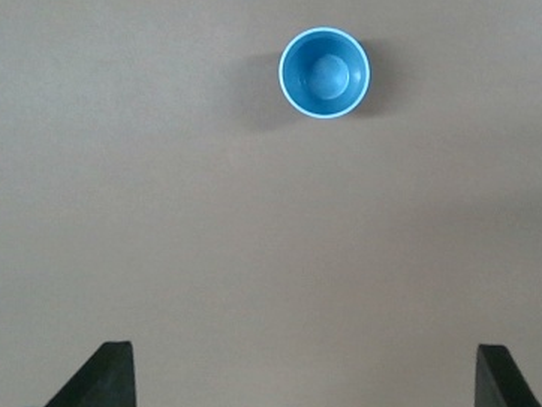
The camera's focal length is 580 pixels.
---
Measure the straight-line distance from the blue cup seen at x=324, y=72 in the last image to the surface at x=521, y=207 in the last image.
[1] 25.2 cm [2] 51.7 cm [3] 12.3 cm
1

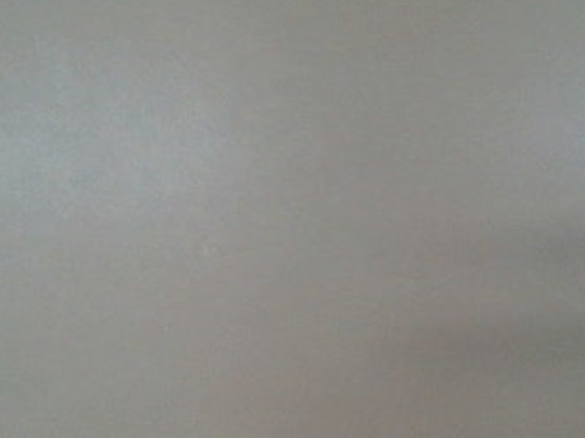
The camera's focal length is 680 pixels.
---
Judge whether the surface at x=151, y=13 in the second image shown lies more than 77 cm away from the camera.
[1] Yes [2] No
2

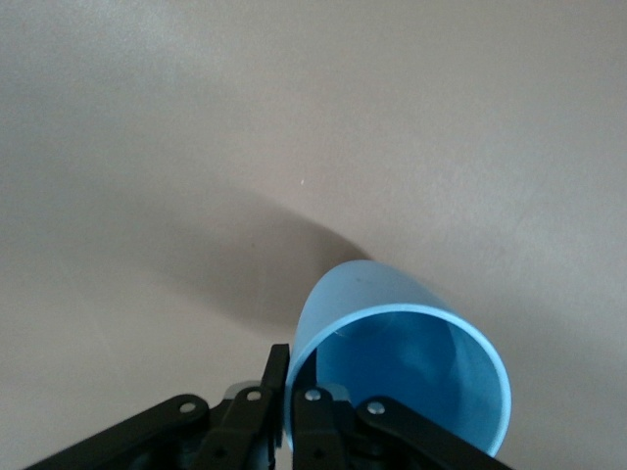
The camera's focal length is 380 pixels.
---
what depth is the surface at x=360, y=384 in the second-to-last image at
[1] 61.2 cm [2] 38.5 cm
1

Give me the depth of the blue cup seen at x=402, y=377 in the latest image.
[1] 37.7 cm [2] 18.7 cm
2

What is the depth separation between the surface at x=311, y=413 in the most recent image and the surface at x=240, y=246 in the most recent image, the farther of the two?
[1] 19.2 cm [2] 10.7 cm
2

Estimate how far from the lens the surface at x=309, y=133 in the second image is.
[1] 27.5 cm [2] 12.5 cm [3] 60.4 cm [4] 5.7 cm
3

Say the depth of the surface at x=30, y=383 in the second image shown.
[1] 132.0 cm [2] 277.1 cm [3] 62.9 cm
3

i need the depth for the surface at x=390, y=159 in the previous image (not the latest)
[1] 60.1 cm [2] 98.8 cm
1

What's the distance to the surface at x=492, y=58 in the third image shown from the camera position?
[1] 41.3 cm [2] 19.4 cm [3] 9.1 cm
2

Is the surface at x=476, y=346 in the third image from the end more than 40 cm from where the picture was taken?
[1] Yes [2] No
1

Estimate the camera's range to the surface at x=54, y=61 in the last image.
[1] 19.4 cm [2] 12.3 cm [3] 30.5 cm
1

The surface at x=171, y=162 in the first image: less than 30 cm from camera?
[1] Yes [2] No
2

